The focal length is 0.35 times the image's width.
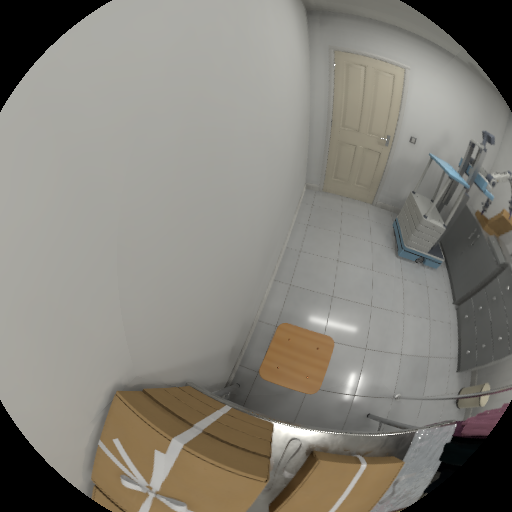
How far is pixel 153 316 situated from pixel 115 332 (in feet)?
0.327

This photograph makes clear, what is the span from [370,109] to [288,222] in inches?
66.47

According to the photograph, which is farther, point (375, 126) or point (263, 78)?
point (375, 126)

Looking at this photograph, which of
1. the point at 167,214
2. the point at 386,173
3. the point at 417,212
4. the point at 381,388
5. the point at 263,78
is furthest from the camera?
the point at 386,173

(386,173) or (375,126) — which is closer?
(375,126)

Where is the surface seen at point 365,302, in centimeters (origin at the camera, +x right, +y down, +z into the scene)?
(100.2, 42.5, 136.8)

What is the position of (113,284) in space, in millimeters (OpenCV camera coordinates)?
(-226, 45, 215)

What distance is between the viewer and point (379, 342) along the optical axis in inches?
44.54

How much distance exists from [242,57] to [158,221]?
1.763ft

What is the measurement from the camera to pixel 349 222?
1.965 metres

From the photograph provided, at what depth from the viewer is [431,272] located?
1405mm

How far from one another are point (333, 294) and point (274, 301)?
0.539 m

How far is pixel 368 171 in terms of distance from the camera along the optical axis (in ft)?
5.937

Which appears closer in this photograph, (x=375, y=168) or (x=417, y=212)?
(x=417, y=212)

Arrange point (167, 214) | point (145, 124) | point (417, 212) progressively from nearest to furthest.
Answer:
point (145, 124) → point (167, 214) → point (417, 212)

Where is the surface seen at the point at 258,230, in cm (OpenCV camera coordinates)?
(1.2, -12.4, 85.4)

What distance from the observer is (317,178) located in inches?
88.02

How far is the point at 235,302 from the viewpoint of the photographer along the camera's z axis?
79.8 cm

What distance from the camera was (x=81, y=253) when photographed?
15.3 centimetres

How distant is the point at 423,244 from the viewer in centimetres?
128.9

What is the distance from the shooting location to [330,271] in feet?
5.250

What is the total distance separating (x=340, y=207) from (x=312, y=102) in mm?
1411

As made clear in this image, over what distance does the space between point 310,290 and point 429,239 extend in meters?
1.438
